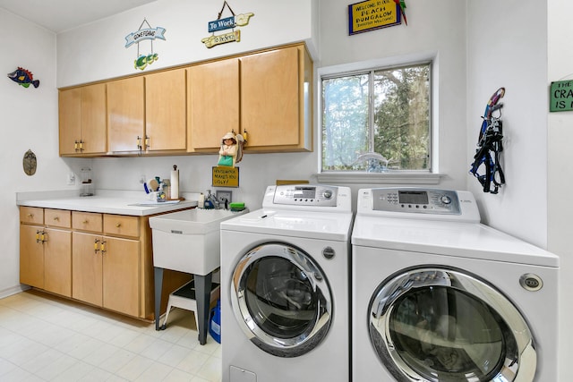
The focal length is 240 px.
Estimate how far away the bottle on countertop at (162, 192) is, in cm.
231.2
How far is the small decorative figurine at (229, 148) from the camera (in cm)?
179.0
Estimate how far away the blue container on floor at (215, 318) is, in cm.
175.6
